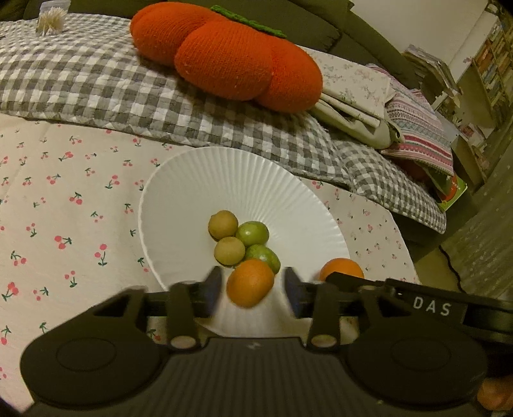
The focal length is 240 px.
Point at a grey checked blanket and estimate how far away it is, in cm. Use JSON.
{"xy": [88, 75], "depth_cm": 21.7}
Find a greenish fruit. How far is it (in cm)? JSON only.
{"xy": [262, 249], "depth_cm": 21.5}
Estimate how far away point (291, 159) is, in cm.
35.7
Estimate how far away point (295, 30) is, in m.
0.61
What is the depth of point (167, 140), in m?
0.28
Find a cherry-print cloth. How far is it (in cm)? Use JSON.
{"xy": [72, 184], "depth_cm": 18.7}
